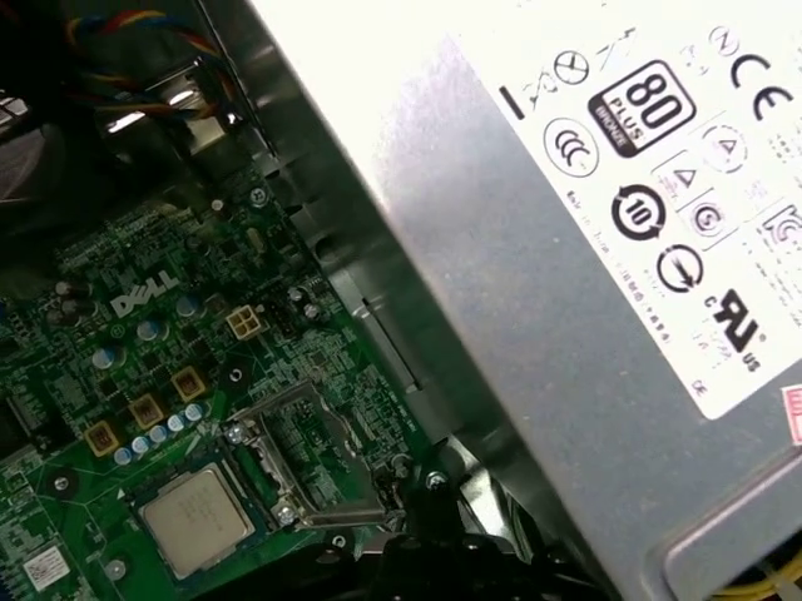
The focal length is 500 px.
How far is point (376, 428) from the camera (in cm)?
19.4
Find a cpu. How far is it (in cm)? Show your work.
Pixel: (196, 518)
Edges: (158, 544), (236, 497)
Apparent size = sqrt((236 - 158)^2 + (544 - 497)^2) = 91 px
Physical size ≈ 3.3 cm
Distance from the camera = focal length * physical size / apparent size = 500 * 3.3 / 91 = 18.1 cm
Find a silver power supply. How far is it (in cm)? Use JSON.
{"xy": [600, 249], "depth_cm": 5.8}
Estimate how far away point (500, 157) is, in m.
0.059
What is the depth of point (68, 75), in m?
0.123
